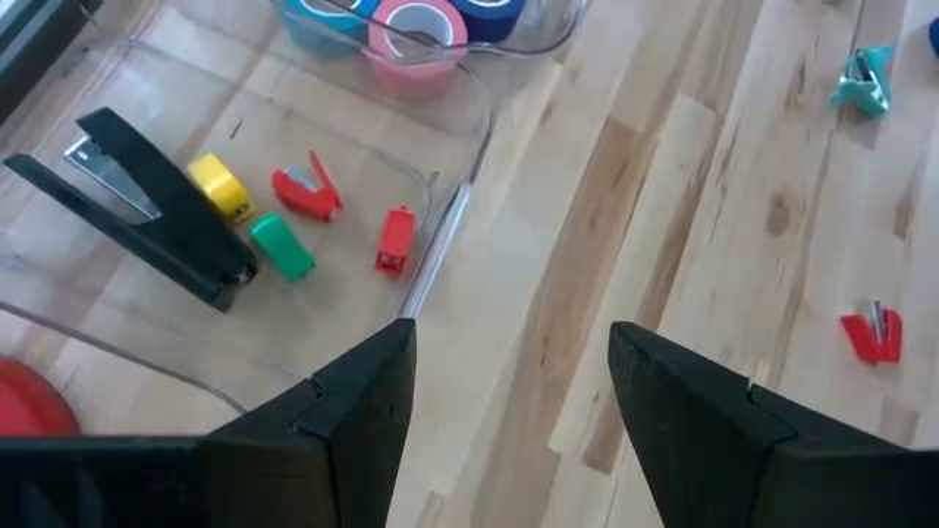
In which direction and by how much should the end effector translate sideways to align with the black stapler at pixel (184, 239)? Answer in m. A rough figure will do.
left: 0.16 meters

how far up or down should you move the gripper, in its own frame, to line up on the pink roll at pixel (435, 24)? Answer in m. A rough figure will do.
up: 0.10 meters

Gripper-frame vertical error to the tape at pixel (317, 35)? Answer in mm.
up: 93 millimeters

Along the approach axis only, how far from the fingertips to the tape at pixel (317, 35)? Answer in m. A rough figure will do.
0.25 meters

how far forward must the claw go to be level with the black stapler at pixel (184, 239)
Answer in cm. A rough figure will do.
14 centimeters

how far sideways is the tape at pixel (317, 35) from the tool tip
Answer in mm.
left: 114 millimeters

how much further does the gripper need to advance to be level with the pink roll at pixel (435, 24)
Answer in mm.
247 millimeters

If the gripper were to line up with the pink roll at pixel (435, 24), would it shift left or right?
left

